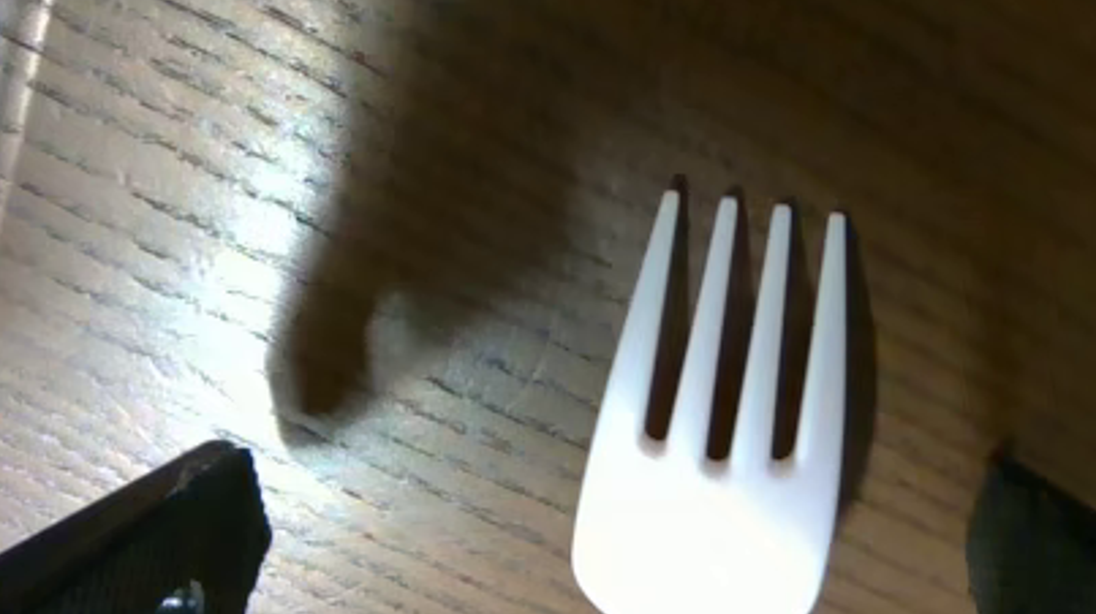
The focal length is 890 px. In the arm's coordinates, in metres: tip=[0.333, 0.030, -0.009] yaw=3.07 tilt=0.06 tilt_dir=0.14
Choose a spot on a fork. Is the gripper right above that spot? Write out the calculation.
Fork: pixel (700, 555)
Where the gripper would land: (602, 527)
Gap right in the image ≈ 0.010 m
Gap up in the image ≈ 0.003 m
Image right, in the arm's axes = (cos(yaw), sin(yaw)) = (cos(3.07), sin(3.07)) = (-0.997, 0.072)
Image up, in the arm's axes = (-sin(yaw), cos(yaw)) = (-0.072, -0.997)
Move = gap right × image right + gap up × image up = 0.010 × (-0.997, 0.072) + 0.003 × (-0.072, -0.997) = (-0.010, -0.002) m
New position = tip + move = (0.333, 0.030) + (-0.010, -0.002) = (0.323, 0.028) m
Distance to move = √((-0.010)² + (-0.002)²) = 0.010 m
Lined up (within 0.02 m)? 0.010 < 0.02, so yes
